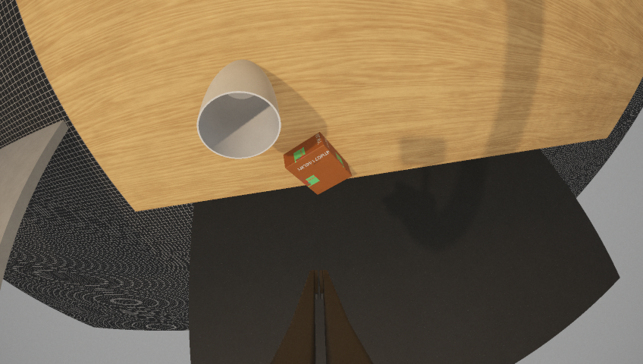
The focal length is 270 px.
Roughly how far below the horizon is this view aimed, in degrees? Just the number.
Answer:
39
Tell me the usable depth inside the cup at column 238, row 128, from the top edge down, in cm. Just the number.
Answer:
9.1
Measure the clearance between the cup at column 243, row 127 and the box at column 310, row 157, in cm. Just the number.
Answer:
9.9
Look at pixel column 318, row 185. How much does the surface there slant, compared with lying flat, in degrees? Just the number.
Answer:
0
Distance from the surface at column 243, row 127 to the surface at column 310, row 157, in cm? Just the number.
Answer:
11.7
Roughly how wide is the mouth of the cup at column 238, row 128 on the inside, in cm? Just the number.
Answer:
7.4
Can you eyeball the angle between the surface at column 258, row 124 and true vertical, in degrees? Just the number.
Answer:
6
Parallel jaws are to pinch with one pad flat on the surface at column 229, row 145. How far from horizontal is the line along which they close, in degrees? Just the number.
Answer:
1
